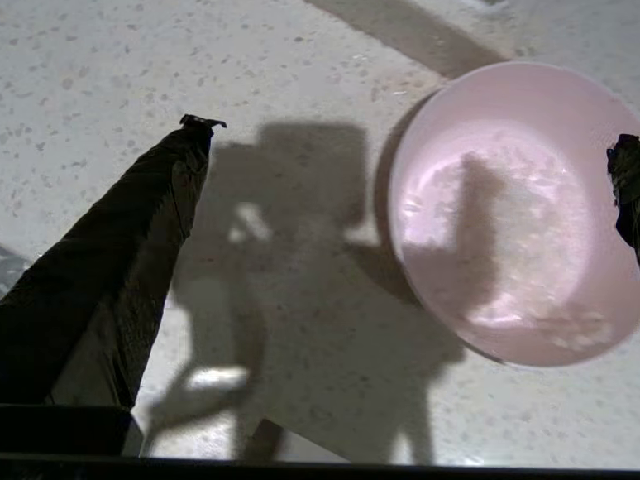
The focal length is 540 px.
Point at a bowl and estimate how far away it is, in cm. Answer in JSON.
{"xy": [514, 255], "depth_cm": 26.0}
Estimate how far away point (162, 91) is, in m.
0.245
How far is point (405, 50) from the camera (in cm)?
26.3
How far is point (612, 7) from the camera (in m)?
0.322
